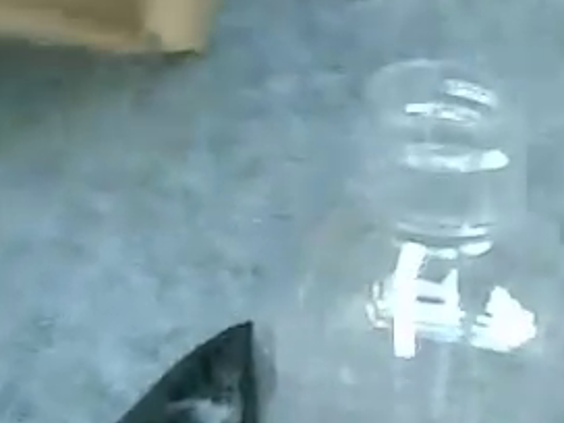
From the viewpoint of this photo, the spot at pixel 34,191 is 0.20 m away.
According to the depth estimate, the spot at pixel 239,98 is 0.19 m from the camera.
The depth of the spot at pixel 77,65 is 0.19 m.
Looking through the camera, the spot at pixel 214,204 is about 0.20 m away.
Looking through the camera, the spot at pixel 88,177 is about 0.20 m away.
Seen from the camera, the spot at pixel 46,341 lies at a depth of 0.20 m.
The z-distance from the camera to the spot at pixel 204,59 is 0.19 m.
